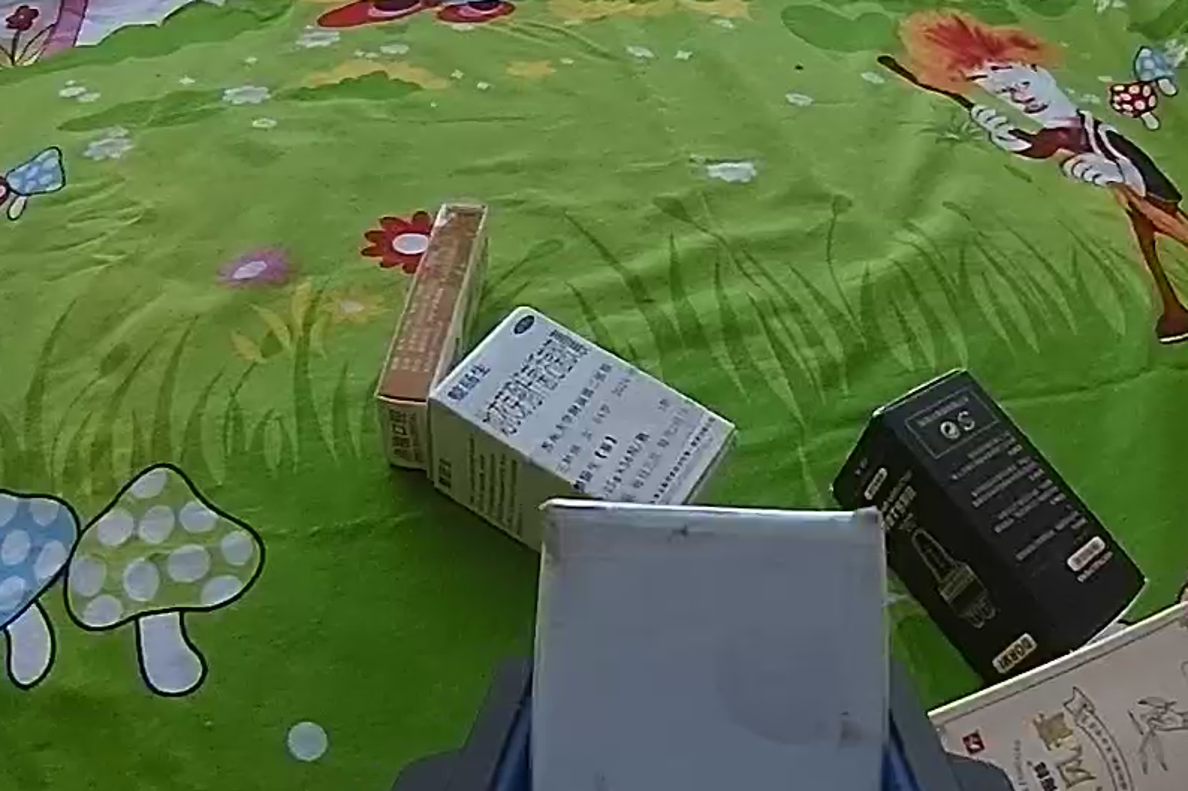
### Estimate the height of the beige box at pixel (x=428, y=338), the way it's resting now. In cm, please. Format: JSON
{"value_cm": 3.1}

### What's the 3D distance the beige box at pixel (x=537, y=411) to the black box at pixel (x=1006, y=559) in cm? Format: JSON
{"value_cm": 12.3}

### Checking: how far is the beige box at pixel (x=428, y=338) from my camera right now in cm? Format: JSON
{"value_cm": 24.0}

